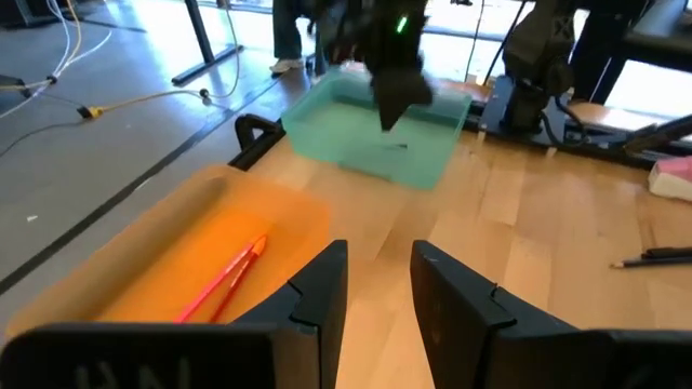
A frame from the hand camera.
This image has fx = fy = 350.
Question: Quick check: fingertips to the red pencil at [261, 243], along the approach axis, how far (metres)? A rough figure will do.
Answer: The red pencil at [261, 243]: 0.28 m.

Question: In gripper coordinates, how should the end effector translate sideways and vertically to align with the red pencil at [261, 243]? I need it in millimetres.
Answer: Move 118 mm to the left and 142 mm down.

